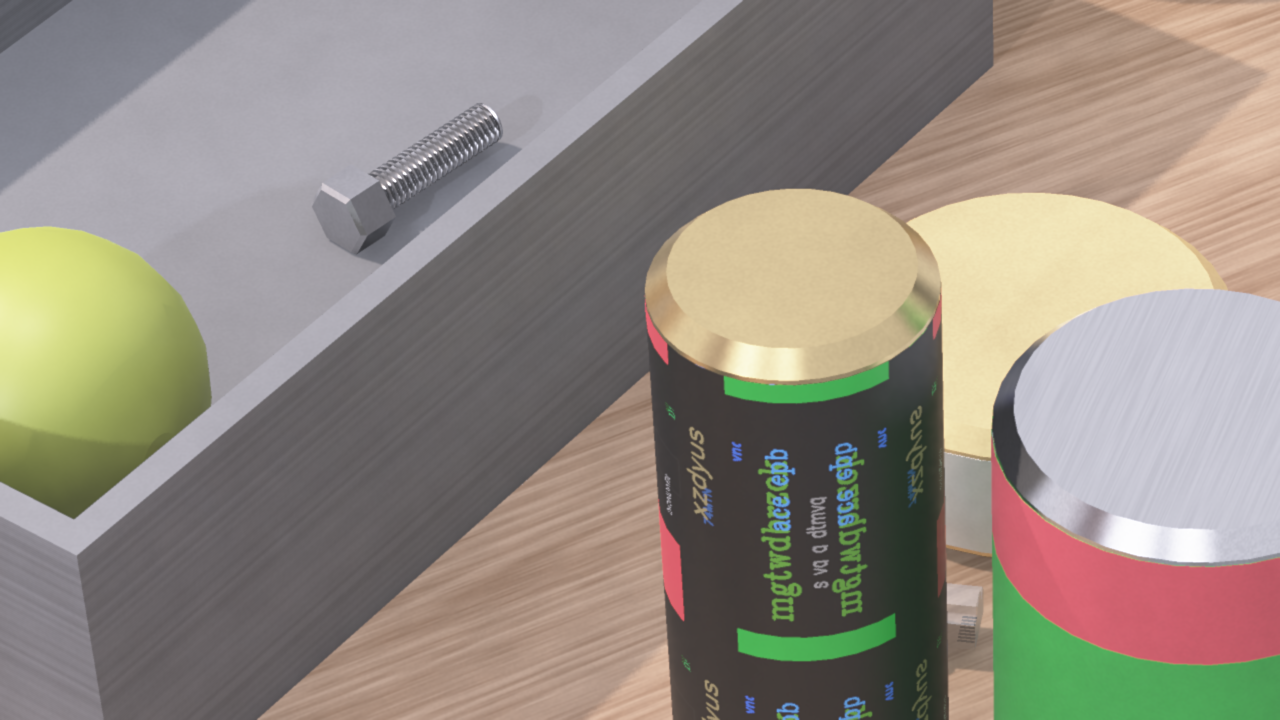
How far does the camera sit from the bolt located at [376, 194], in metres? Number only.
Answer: 1.132
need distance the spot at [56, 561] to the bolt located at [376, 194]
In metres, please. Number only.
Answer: 0.190
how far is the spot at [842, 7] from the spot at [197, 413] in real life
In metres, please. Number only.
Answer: 0.175
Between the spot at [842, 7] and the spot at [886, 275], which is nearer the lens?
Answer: spot at [886, 275]
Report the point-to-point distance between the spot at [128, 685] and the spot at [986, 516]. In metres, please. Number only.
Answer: 0.180
